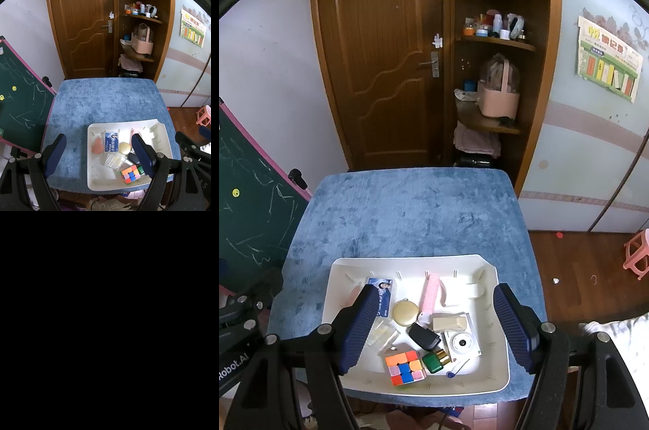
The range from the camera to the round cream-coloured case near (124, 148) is 0.355 meters.
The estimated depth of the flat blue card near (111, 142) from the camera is 0.355 meters.
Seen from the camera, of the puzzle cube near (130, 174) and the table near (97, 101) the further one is the table.
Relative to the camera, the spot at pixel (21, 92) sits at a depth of 0.415 meters.
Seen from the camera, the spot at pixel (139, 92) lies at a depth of 0.563 meters.
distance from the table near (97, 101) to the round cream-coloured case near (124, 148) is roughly 0.275 meters
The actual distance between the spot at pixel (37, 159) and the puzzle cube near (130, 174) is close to 0.306 meters.
